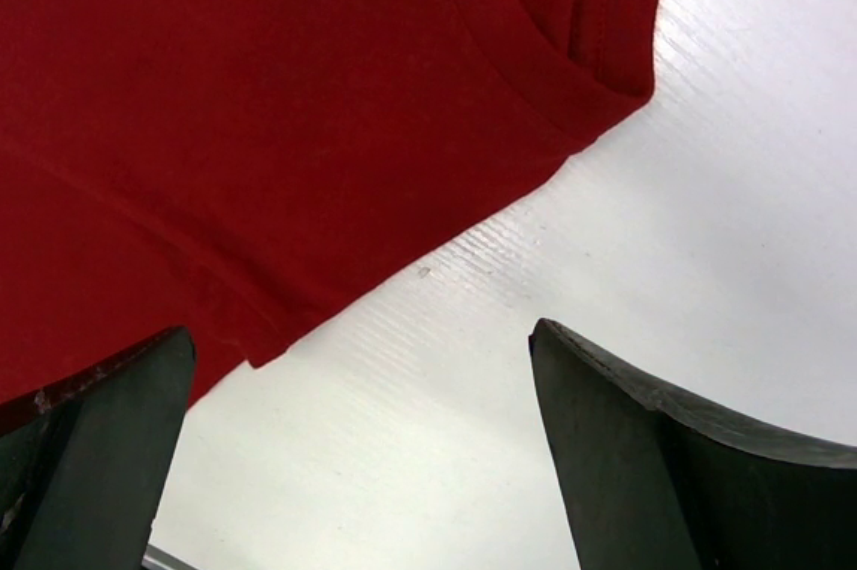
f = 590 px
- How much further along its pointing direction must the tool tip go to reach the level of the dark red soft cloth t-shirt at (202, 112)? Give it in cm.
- roughly 9.6 centimeters
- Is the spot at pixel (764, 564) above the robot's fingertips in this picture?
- no
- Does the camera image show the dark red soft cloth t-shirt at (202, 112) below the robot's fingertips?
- no
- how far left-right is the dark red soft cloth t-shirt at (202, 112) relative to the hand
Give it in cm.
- 5.9 centimeters left
